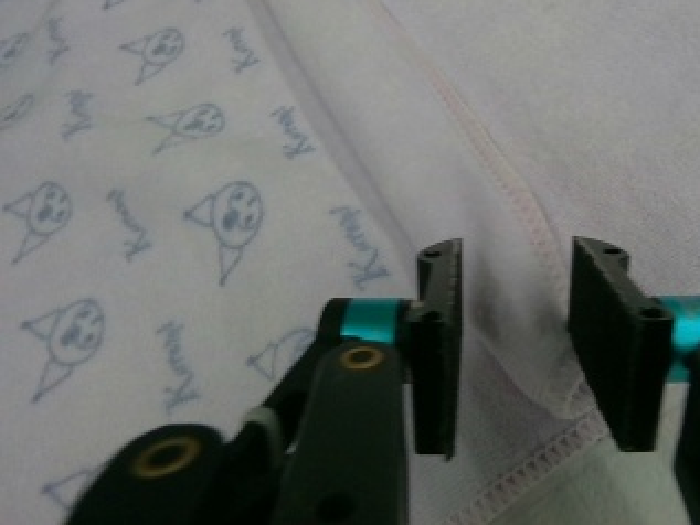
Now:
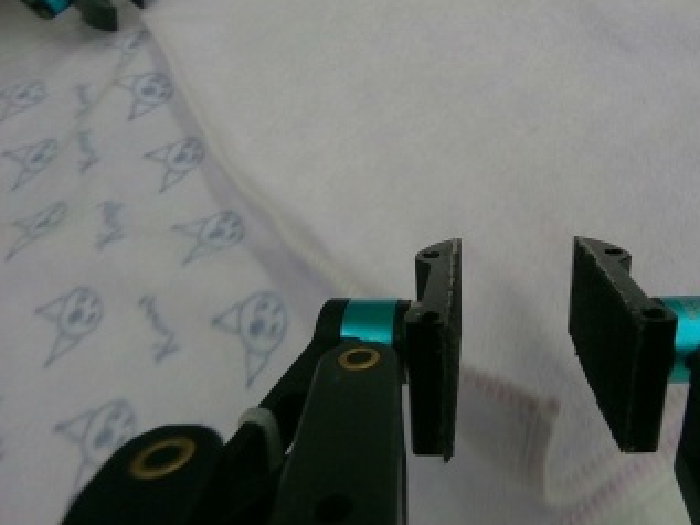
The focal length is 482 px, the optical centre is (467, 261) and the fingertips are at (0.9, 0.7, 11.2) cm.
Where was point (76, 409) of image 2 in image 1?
[44, 307]
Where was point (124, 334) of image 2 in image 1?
[94, 230]
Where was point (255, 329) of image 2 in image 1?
[228, 222]
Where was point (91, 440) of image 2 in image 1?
[58, 338]
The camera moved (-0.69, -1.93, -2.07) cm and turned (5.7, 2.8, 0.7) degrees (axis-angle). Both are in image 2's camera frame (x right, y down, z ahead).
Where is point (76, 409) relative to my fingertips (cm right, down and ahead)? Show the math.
Same point in image 1: (44, 307)
Lens distortion: small
Corrected for the turn = (44, 307) rotated by (-5.7, -2.8, -0.7) degrees = (-6, 365)
Disparity in x = -6 - 76 = -82 px
Pixels from centre = -6 - 467 = -473 px
Depth = (focal length * move right - pixels from centre * move ahead) / disparity = (482 * (-0.69) - (-473) * (-2.07)) / (-82) = (-332.58 - 979.11) / (-82) = -1311.69 / (-82) = 16.0 cm
Right of the camera = (x - centre x) * depth / focal length = (76 - 467) * 16.0 / 482 = -13.0 cm
Down from the camera = (y - centre y) * depth / focal length = (409 - 261) * 16.0 / 482 = 4.9 cm
Offset = (right, down, depth) - fingertips = (-13.0, 4.9, 16.0) - (0.9, 0.7, 11.2) = (-13.9, 4.2, 4.8) cm
Is that point where the fingertips would close? no
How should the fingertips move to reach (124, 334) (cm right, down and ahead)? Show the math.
Same point in image 1: (94, 230)
Lens distortion: small
Corrected for the turn = (94, 230) rotated by (-5.7, -2.8, -0.7) degrees = (55, 283)
Disparity in x = 55 - 124 = -69 px
Pixels from centre = 55 - 467 = -412 px
Depth = (focal length * move right - pixels from centre * move ahead) / disparity = (482 * (-0.69) - (-412) * (-2.07)) / (-69) = (-332.58 - 852.84) / (-69) = -1185.42 / (-69) = 17.2 cm
Right of the camera ~ -12.4 cm
Down from the camera ~ 2.6 cm
Offset = (right, down, depth) - fingertips = (-12.4, 2.6, 17.2) - (0.9, 0.7, 11.2) = (-13.3, 1.9, 6.0) cm
Is that point where the fingertips would close? no
